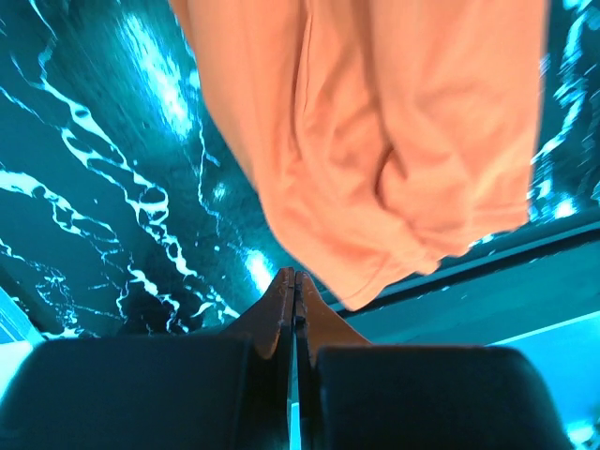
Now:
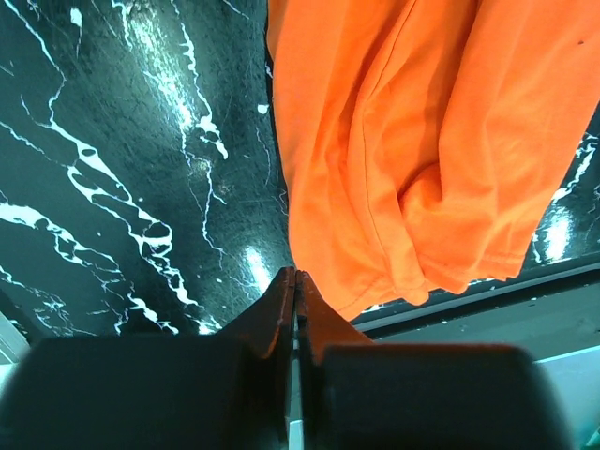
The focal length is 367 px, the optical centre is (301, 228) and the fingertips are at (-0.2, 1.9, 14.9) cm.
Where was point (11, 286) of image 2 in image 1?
[11, 260]
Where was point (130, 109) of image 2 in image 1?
[121, 67]
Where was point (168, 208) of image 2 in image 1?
[162, 171]
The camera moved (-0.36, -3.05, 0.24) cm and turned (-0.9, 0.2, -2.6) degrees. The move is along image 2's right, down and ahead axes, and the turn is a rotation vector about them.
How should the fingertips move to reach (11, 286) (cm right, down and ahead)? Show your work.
Match in image 1: (11, 260)
Lens distortion: small
With the camera's turn undone = (11, 260) rotated by (0.9, -0.2, 2.6) degrees = (8, 241)
Disparity in y = 241 - 286 = -45 px
Pixels from centre = 241 - 228 = 13 px
Depth = (focal length * move down - pixels from centre * move ahead) / disparity = (367 * (-3.05) - 13 * 0.24) / (-45) = (-1119.35 - 3.12) / (-45) = -1122.47 / (-45) = 24.9 cm
Right of the camera ~ -20.0 cm
Down from the camera ~ 4.0 cm
From the fingertips = (right, down, depth) - fingertips = (-20.0, 4.0, 24.9) - (-0.2, 1.9, 14.9) = (-19.8, 2.1, 10.0) cm
Would closing now pinch that exact spot? no
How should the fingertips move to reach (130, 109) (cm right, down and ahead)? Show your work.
Match in image 1: (121, 67)
Lens distortion: small
With the camera's turn undone = (121, 67) rotated by (0.9, -0.2, 2.6) degrees = (126, 52)
Disparity in y = 52 - 109 = -57 px
Pixels from centre = 52 - 228 = -176 px
Depth = (focal length * move down - pixels from centre * move ahead) / disparity = (367 * (-3.05) - (-176) * 0.24) / (-57) = (-1119.35 - (-42.24)) / (-57) = -1077.11 / (-57) = 18.9 cm
Right of the camera = (x - centre x) * depth / focal length = (130 - 301) * 18.9 / 367 = -8.8 cm
Down from the camera = (y - centre y) * depth / focal length = (109 - 228) * 18.9 / 367 = -6.1 cm
From the fingertips = (right, down, depth) - fingertips = (-8.8, -6.1, 18.9) - (-0.2, 1.9, 14.9) = (-8.6, -8.0, 4.0) cm
Would closing now pinch that exact spot? no
